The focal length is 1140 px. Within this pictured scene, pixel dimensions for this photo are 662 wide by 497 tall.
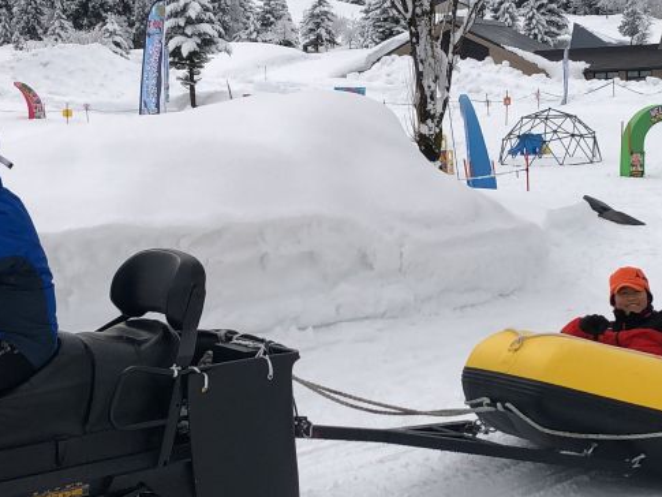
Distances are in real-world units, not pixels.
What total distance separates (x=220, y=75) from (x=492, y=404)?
48.6m

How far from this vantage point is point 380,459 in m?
5.71

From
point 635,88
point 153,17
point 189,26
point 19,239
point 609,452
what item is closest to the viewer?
point 19,239

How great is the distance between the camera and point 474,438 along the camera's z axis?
515 cm

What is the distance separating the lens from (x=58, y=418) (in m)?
4.15

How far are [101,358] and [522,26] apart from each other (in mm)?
64260

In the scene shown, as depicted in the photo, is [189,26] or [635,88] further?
[189,26]

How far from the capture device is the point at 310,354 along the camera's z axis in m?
7.91

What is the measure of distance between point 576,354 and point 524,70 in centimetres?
4481

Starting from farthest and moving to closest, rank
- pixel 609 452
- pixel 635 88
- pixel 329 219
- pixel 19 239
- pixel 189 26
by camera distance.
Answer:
1. pixel 189 26
2. pixel 635 88
3. pixel 329 219
4. pixel 609 452
5. pixel 19 239

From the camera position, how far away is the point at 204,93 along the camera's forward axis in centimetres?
4778

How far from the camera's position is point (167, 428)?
4331mm

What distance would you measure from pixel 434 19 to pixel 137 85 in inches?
1528

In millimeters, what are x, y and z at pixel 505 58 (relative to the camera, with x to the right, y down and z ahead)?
(7627, -8282, 49376)

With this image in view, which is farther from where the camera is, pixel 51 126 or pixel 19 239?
pixel 51 126

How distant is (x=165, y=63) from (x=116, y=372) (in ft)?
77.1

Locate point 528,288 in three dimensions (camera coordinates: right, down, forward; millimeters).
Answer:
(1748, 354, 9910)

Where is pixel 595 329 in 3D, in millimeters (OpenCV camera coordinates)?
(1385, 423, 5832)

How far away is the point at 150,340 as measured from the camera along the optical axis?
14.4 ft

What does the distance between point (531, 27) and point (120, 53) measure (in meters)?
23.5

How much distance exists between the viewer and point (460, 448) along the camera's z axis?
5.13m

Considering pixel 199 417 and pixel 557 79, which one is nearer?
pixel 199 417

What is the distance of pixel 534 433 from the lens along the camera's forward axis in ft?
16.7
